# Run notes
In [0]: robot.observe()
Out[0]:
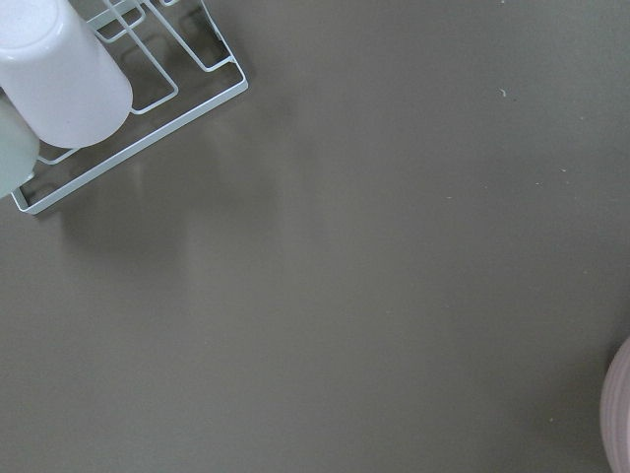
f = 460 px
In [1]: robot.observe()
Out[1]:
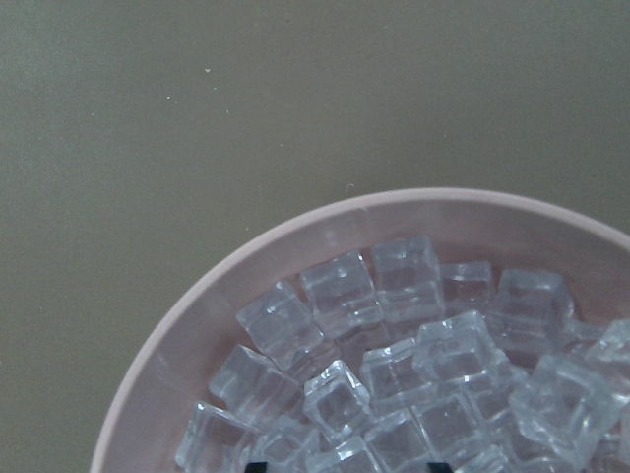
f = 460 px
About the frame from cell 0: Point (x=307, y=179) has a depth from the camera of 39.5 cm.
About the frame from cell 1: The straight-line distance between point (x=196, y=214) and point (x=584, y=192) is 18.8 cm.
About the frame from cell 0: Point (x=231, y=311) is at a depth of 38.3 cm.
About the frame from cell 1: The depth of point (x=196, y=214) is 23.4 cm.
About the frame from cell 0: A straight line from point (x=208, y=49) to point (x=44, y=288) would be 25.6 cm long.
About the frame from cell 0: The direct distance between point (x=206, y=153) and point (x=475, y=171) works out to 23.2 cm.
